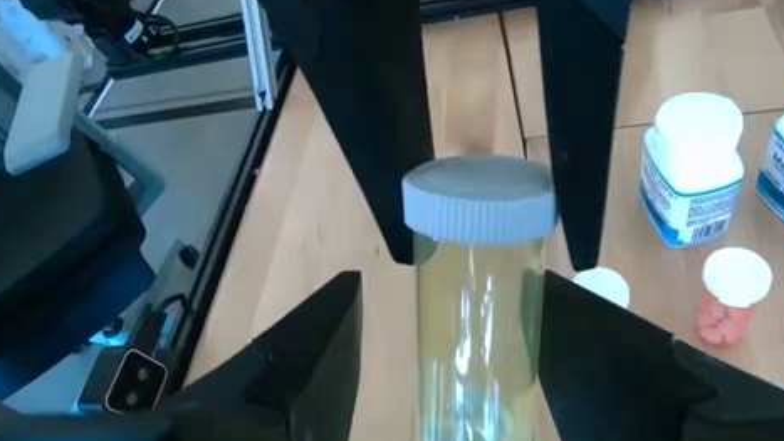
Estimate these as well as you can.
Estimate the position of the pale yellow bottle with respect to the gripper's fingertips: three numbers x, y, z in cm, camera axes x right, y down, z forward.
Answer:
0.0, -1.8, -3.0
